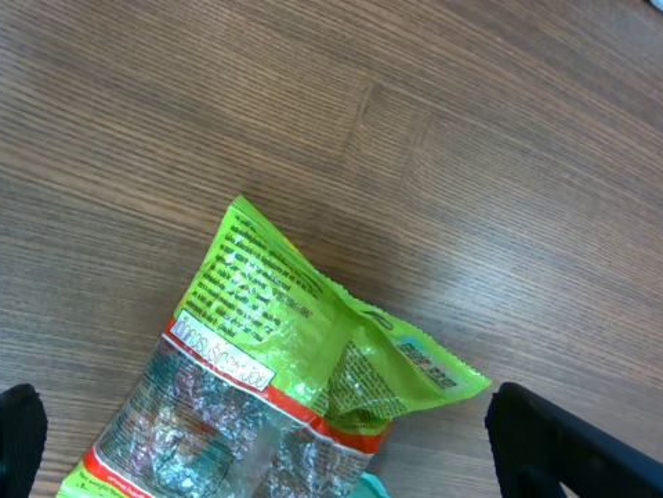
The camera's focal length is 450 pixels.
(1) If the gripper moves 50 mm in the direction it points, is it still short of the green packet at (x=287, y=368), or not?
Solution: Yes.
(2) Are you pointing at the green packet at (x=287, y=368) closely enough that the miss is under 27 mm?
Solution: No.
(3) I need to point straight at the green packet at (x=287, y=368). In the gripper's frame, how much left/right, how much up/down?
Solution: Right 9 mm / down 57 mm.
